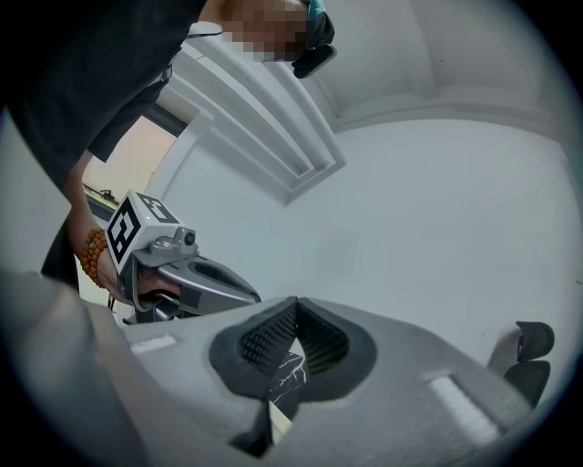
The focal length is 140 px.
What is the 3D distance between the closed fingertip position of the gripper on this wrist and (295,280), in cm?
94.3

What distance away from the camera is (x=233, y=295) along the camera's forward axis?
116mm

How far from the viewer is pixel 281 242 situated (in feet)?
4.134

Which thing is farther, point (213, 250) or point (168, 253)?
point (213, 250)

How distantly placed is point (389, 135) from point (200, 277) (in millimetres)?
1545

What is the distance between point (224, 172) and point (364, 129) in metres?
1.443

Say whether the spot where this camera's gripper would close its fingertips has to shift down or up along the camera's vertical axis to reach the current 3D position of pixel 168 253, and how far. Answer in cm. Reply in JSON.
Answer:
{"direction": "up", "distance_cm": 2.8}

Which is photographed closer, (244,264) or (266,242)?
(244,264)

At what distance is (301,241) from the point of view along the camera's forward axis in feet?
3.641

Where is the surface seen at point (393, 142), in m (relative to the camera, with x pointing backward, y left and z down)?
(-0.885, -0.853, -0.735)

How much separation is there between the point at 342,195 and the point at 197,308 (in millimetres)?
1107

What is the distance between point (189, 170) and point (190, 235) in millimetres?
947

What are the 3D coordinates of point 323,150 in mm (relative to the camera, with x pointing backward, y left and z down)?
(-1273, -329, -809)

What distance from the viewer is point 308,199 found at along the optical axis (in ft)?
4.124

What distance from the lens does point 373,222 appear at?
794 millimetres

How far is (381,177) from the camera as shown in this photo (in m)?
0.865

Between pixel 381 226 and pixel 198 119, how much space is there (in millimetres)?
1424

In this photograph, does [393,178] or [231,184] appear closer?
[393,178]

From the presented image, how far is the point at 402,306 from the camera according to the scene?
52.0 cm

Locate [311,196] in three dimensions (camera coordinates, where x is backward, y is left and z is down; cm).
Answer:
(-124.9, -18.1, -31.3)

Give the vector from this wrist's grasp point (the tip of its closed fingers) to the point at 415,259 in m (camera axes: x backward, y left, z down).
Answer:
(-0.455, -0.650, 0.098)

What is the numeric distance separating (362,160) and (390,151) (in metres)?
0.247

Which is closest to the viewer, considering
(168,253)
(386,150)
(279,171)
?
(168,253)

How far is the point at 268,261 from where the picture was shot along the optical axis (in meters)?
1.267

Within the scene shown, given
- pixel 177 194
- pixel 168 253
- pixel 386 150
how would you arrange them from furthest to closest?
pixel 386 150
pixel 177 194
pixel 168 253

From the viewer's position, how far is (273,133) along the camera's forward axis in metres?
1.098

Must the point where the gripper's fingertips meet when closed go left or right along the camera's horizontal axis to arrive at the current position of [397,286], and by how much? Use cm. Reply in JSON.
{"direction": "right", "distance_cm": 54.9}
